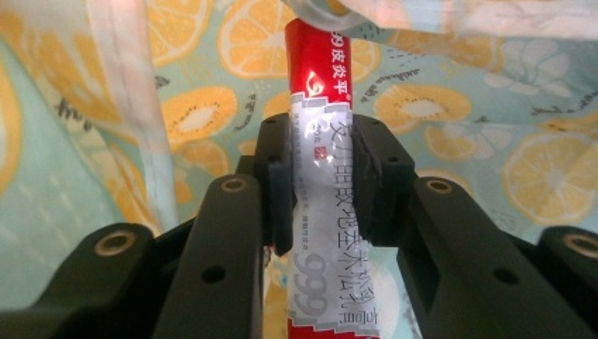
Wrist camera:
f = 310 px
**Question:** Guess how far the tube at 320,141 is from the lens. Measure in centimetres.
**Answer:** 9.9

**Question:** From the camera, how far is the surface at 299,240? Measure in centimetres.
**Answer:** 9.5

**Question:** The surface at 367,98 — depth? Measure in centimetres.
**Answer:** 20.8

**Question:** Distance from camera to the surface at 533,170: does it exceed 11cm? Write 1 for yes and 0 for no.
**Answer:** 1

